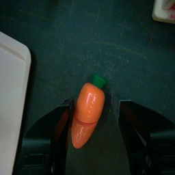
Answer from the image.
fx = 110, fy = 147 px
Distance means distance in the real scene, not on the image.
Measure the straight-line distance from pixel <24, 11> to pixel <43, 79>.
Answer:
It's about 85 mm.
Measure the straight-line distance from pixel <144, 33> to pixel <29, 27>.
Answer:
It's about 168 mm.
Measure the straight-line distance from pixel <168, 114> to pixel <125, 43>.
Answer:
It's about 88 mm.
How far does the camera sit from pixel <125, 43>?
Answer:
Estimated at 141 mm.
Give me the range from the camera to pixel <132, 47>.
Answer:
140 mm or so.
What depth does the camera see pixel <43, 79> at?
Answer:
Roughly 169 mm from the viewpoint.
